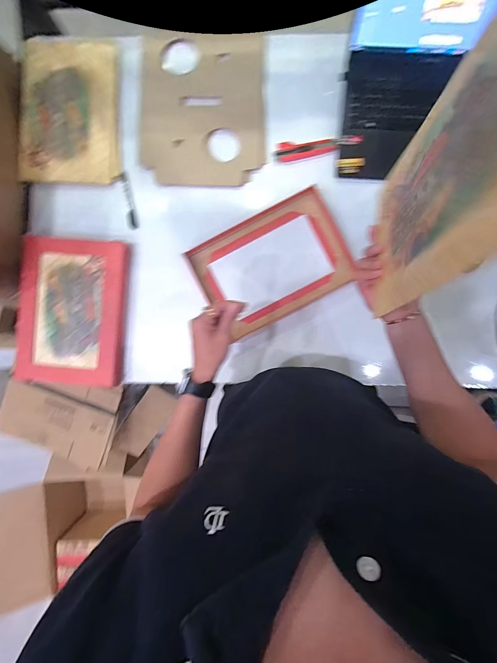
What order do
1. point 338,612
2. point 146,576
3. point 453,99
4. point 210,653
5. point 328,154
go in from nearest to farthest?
1. point 210,653
2. point 338,612
3. point 146,576
4. point 453,99
5. point 328,154

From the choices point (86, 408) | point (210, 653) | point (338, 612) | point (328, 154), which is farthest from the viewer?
point (86, 408)

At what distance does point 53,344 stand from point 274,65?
817 millimetres

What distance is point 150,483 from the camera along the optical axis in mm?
418

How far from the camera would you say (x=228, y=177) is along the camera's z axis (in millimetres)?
651

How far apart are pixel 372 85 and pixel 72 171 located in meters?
0.67

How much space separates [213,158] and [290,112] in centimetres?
26.7

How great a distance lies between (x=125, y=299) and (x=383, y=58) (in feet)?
2.39

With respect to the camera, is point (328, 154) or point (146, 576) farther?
point (328, 154)

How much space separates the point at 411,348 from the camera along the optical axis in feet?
1.36

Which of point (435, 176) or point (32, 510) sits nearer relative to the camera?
point (435, 176)

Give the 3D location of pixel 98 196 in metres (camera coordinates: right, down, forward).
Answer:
(-0.335, -0.301, 0.639)

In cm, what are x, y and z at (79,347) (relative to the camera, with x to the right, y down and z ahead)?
(-37.6, 3.5, 63.8)

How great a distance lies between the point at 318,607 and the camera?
6.37 inches

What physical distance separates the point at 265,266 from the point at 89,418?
2.953 feet

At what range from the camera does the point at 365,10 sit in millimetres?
550

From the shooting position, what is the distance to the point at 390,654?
140 mm

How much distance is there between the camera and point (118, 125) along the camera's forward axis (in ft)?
2.11

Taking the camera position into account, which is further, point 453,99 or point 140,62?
point 140,62

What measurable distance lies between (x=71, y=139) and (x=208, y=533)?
31.61 inches

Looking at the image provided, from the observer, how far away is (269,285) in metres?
0.66

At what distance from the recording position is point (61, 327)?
0.63 meters

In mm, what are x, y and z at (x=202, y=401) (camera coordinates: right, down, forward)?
(-76, 114, 468)
